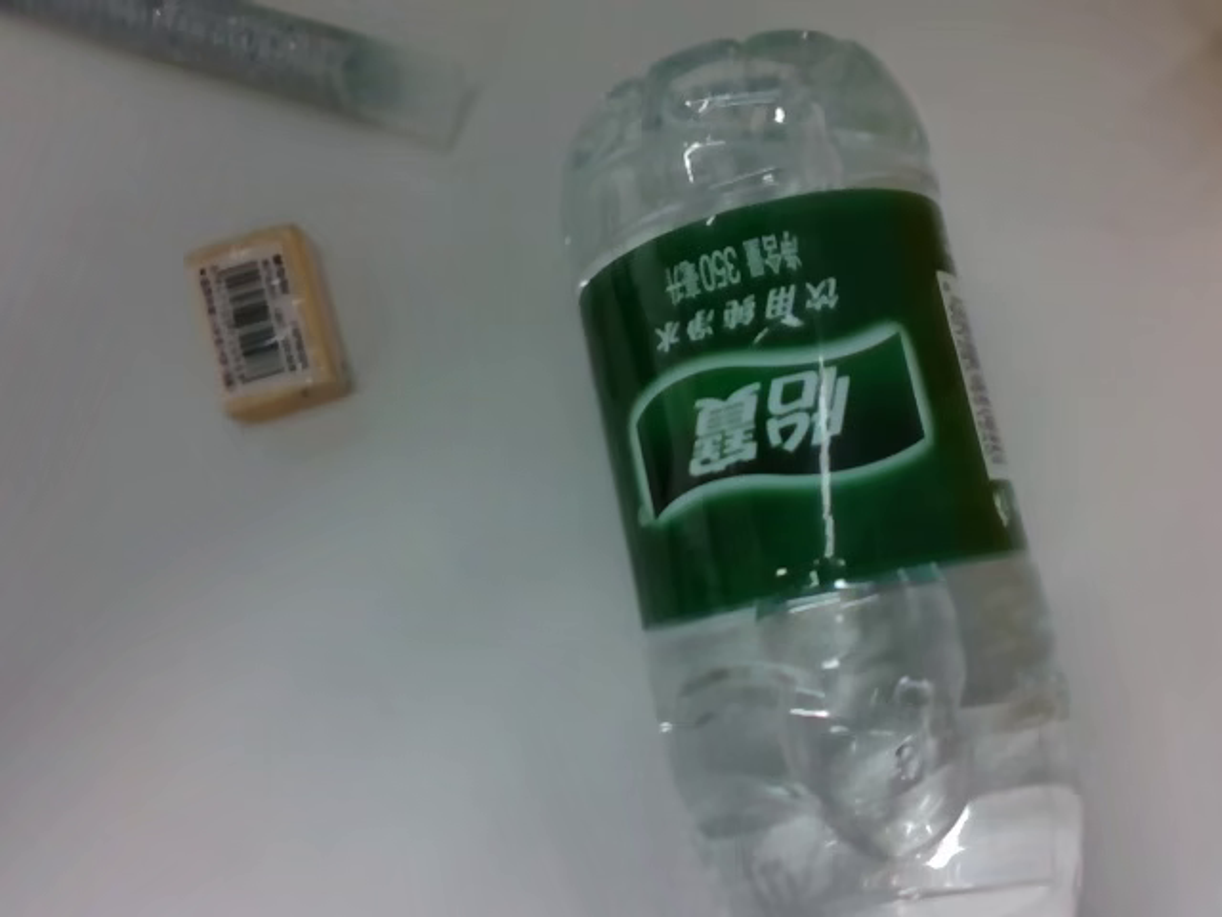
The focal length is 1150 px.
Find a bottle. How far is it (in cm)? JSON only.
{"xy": [860, 688], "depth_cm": 15.2}
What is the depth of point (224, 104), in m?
0.23
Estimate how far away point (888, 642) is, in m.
0.15
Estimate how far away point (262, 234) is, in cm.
21.6
